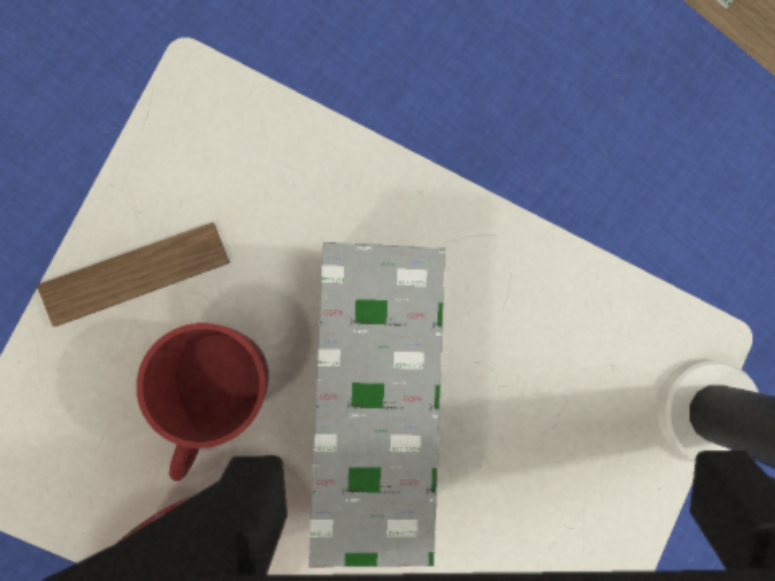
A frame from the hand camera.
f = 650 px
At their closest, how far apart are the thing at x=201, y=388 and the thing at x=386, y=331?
about 3.7 cm
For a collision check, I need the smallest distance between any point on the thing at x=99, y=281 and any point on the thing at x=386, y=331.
about 7.9 cm
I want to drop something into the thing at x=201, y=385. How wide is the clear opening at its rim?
about 7.9 cm
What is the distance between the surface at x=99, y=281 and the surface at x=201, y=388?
about 11.5 cm
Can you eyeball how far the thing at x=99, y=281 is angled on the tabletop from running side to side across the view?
about 21°
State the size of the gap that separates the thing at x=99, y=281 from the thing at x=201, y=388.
about 4.5 cm
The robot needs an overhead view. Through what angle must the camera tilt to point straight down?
about 4°
